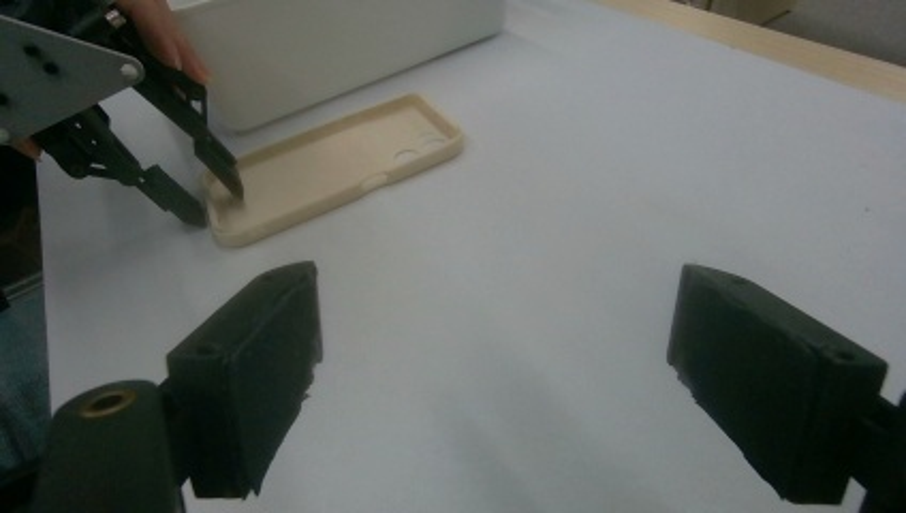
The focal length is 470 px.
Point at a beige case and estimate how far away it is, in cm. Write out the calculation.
Location: (319, 169)
Edges: (208, 216), (443, 119)
Size in the image = √((443 - 208)² + (216 - 119)²) = 254 px
Physical size ≈ 16.6 cm
Depth = focal length × physical size / size in the image = 470 × 16.6 / 254 = 30.7 cm
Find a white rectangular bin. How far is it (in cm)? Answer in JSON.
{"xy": [291, 52], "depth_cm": 32.8}
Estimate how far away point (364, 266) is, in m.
0.25
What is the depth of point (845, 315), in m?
0.20
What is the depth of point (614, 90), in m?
0.34
